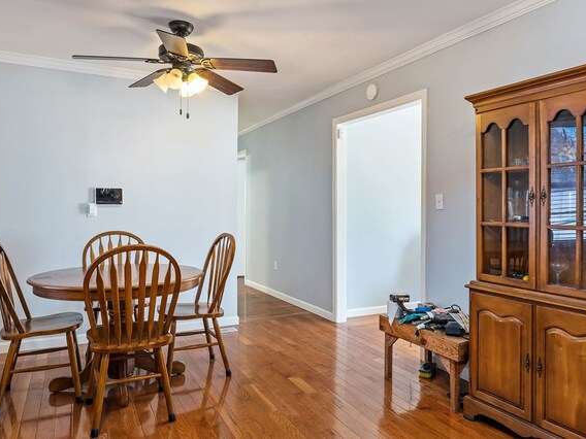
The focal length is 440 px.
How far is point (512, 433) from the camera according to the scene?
2248 mm

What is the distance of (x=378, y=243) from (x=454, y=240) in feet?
6.20

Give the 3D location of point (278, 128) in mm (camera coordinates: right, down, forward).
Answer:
(-195, -1192, 5729)

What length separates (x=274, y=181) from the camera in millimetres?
5855

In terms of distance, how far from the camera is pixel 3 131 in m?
3.56

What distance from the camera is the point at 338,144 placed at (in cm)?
449

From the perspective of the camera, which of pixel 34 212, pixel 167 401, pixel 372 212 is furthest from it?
pixel 372 212

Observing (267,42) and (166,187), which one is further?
(166,187)

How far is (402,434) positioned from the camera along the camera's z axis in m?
2.25

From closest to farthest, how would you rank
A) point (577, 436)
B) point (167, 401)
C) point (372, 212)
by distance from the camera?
point (577, 436) → point (167, 401) → point (372, 212)

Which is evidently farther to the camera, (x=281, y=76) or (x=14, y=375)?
(x=281, y=76)

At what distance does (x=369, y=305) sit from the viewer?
4.86 m

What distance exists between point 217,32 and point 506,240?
2305 mm

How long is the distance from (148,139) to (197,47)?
1.51m

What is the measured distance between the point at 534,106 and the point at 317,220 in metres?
2.97

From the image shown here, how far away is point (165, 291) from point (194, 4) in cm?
170

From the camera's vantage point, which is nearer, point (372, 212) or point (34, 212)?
point (34, 212)

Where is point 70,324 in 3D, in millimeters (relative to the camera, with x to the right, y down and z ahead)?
(-1331, 627, 2641)

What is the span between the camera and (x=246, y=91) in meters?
4.56

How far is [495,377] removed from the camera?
2.28m

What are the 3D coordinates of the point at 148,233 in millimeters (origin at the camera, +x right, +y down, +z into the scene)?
(-1336, 129, 4059)

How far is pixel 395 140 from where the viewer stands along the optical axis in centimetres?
498

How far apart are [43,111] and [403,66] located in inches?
118
